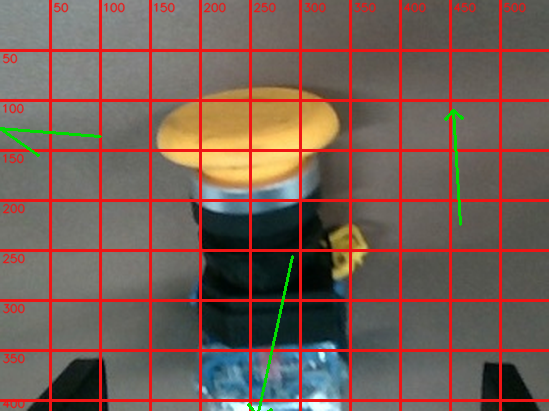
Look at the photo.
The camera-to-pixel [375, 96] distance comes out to fifteen centimetres.
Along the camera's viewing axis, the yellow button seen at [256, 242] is fourteen centimetres out.
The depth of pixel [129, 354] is nineteen centimetres.
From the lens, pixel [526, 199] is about sixteen centimetres away.
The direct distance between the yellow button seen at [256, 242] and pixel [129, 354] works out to seven centimetres.
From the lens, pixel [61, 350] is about nineteen centimetres away.
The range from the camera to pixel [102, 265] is eighteen centimetres.
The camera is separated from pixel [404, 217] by sixteen centimetres.
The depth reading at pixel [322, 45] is fifteen centimetres.
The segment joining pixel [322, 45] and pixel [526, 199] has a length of seven centimetres.
